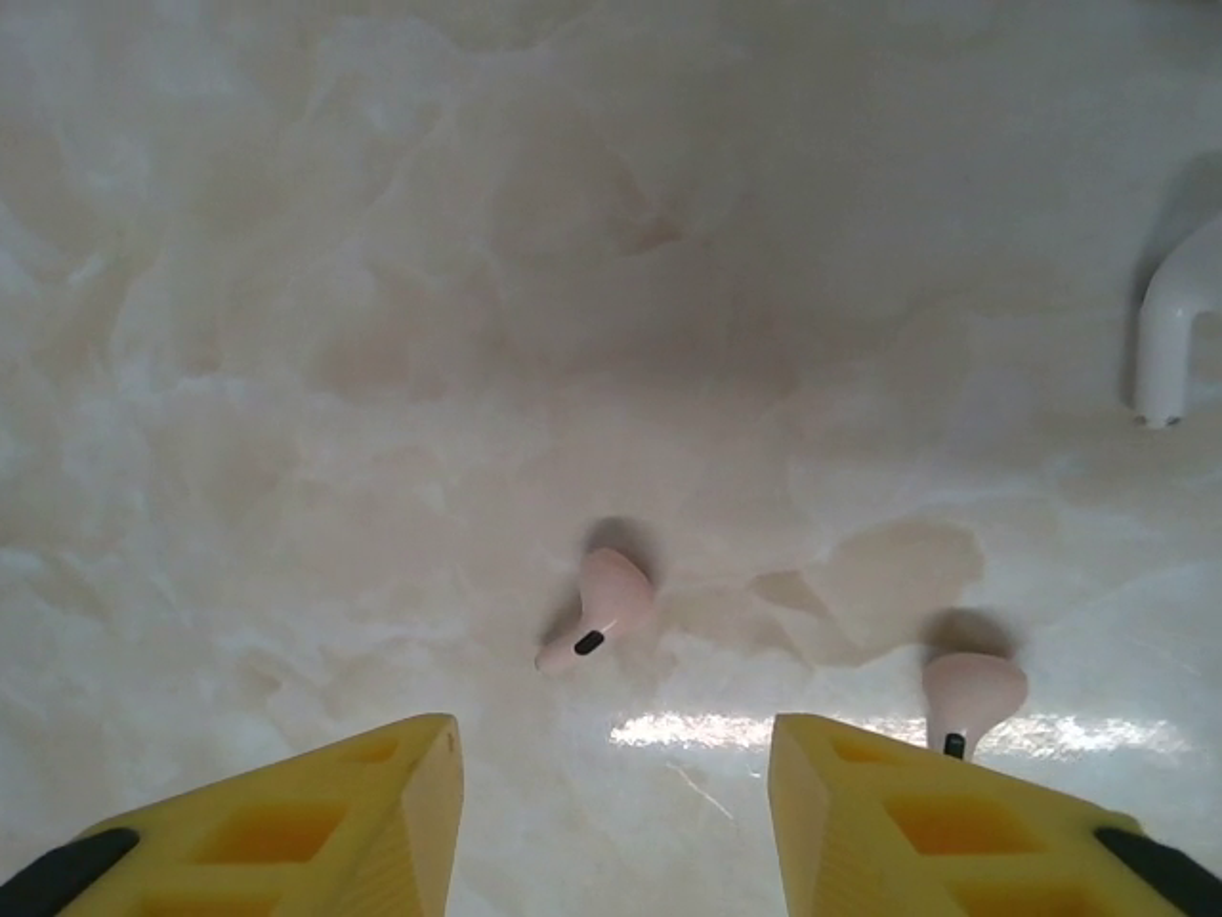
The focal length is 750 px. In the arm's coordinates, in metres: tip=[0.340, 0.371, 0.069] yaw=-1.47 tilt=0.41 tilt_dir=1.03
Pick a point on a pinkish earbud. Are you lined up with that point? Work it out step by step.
Pinkish earbud: at (600, 612)
Going straight down, the gripper lands at: (711, 591)
Offset right in the picture ~ -0.018 m
Offset up in the picture ~ -0.002 m
Picture right, in the arm's axes = (cos(yaw), sin(yaw)) = (cos(-1.47), sin(-1.47)) = (0.101, -0.995)
Picture up, in the arm's axes = (-sin(yaw), cos(yaw)) = (0.995, 0.101)
Move = offset right * picture right + offset up * picture up = -0.018 * (0.101, -0.995) + (-0.002) * (0.995, 0.101) = (-0.004, 0.018) m
New position = tip + move = (0.340, 0.371) + (-0.004, 0.018) = (0.336, 0.389) m
Distance to move = sqrt((-0.004)**2 + 0.018**2) = 0.018 m
Lined up (within 0.02 m)? 0.018 < 0.02, so yes
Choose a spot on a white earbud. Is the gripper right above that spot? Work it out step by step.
White earbud: at (1169, 344)
Going straight down, the gripper lands at: (711, 591)
Offset right in the picture ~ 0.069 m
Offset up in the picture ~ 0.049 m
Picture right, in the arm's axes = (cos(yaw), sin(yaw)) = (cos(-1.47), sin(-1.47)) = (0.101, -0.995)
Picture up, in the arm's axes = (-sin(yaw), cos(yaw)) = (0.995, 0.101)
Move = offset right * picture right + offset up * picture up = 0.069 * (0.101, -0.995) + 0.049 * (0.995, 0.101) = (0.056, -0.064) m
New position = tip + move = (0.340, 0.371) + (0.056, -0.064) = (0.396, 0.307) m
Distance to move = sqrt(0.056**2 + (-0.064)**2) = 0.085 m
Lined up (within 0.02 m)? 0.085 >= 0.02, so no
